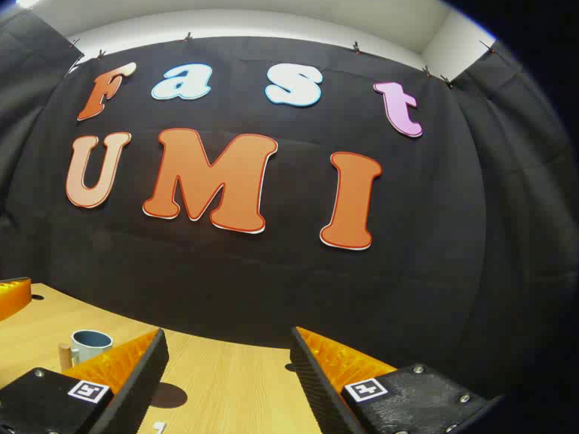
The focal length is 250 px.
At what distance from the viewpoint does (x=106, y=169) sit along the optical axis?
61.3cm

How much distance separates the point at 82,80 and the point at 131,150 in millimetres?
717

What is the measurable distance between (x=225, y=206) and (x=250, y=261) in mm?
181

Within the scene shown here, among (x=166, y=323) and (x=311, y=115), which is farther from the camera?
(x=311, y=115)

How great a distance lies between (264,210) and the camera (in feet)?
2.099

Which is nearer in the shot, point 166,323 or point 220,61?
point 166,323

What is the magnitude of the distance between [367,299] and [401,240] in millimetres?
217

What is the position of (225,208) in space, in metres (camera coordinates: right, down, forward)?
(-0.170, -0.028, 0.630)

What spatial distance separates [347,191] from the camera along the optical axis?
2.186 feet

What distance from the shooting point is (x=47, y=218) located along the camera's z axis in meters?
0.566

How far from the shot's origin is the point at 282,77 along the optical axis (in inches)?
28.06

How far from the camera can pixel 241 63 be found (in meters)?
0.715

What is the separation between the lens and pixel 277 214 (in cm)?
64.2

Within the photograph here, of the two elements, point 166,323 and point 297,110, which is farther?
point 297,110

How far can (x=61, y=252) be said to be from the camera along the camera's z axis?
560 millimetres

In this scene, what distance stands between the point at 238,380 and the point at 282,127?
75.7 cm

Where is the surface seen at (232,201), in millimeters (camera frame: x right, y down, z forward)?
(-152, -49, 632)

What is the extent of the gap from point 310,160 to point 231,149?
226 mm

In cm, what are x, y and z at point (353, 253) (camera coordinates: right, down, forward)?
(18.2, 11.2, 65.1)

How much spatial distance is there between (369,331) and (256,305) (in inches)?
14.44

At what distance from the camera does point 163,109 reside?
659mm
